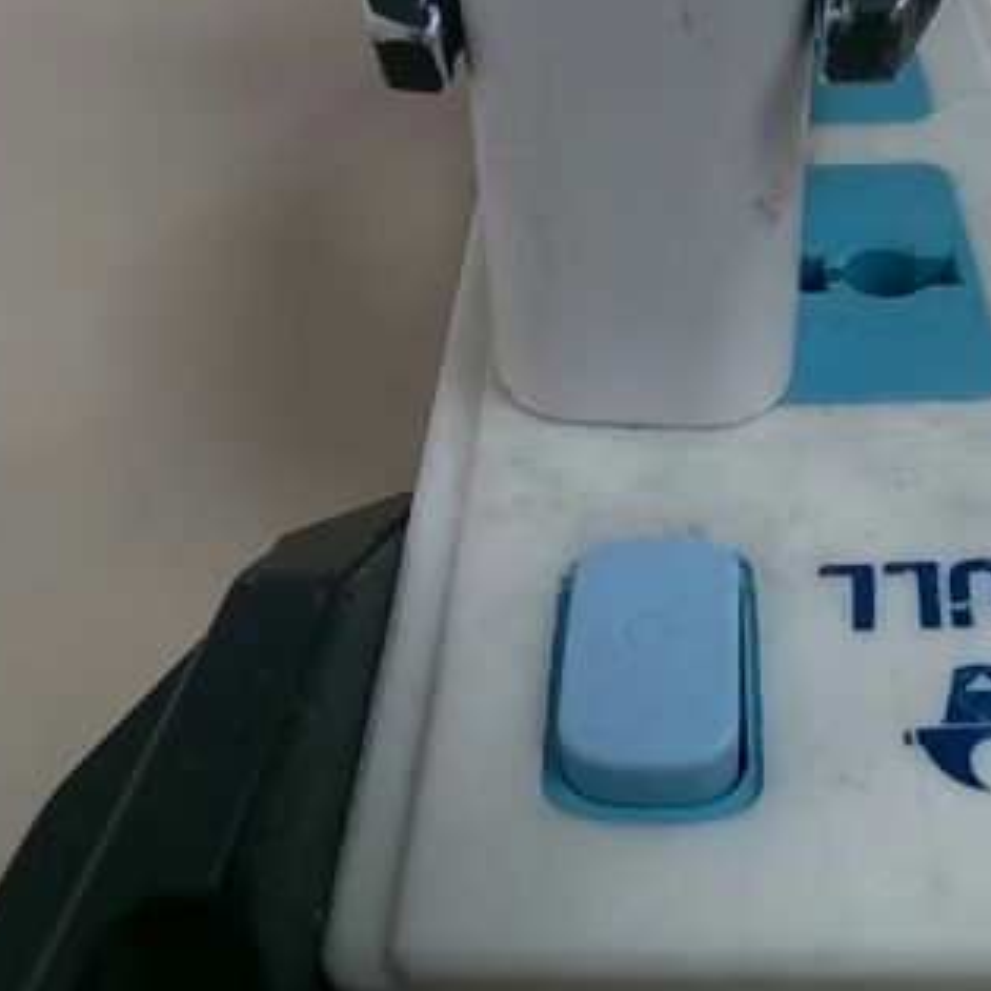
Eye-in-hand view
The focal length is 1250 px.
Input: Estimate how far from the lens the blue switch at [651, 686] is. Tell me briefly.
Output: From where the picture was taken, the blue switch at [651, 686] is about 75 millimeters away.
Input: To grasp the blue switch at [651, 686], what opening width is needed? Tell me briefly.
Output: Edge to edge, the blue switch at [651, 686] spans 12 millimeters.
